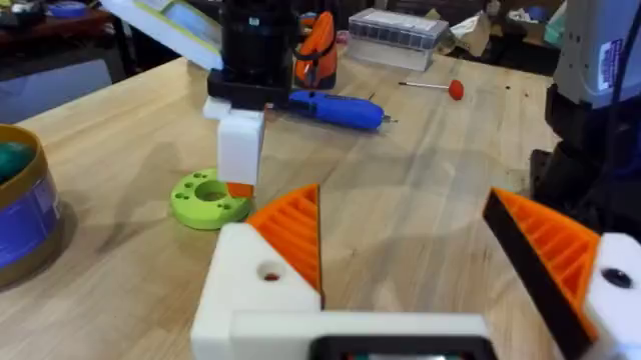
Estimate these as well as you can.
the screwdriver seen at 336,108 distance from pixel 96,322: 40.7cm
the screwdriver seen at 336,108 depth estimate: 56.1cm
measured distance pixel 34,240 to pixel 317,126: 38.7cm
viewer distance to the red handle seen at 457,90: 69.4cm
